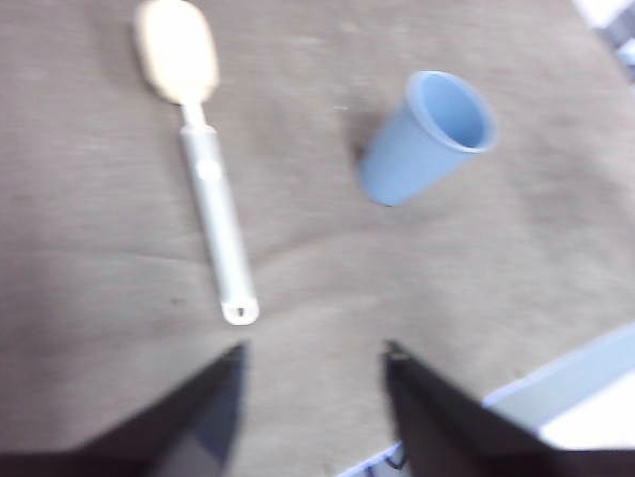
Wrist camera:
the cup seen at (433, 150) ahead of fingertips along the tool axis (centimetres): 28.5
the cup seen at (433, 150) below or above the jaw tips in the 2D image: above
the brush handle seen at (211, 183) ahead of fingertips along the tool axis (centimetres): 25.2
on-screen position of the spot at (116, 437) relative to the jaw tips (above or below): below
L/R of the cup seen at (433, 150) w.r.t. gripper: right
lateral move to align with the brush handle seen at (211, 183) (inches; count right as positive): -3.1
